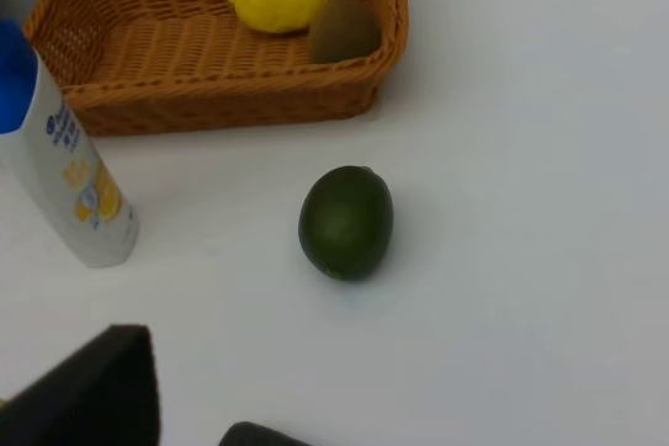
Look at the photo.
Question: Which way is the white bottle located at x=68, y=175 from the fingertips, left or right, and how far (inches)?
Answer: 6.9 inches left

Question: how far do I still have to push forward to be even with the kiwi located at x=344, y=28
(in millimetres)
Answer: Around 428 millimetres

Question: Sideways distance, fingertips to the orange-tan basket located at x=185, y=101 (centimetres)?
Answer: 13.5 centimetres left

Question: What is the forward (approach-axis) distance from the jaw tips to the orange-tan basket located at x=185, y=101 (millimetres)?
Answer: Around 396 millimetres

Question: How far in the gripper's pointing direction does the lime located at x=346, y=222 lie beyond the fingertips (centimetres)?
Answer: Around 28.5 centimetres

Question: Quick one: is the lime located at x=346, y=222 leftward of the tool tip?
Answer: Yes

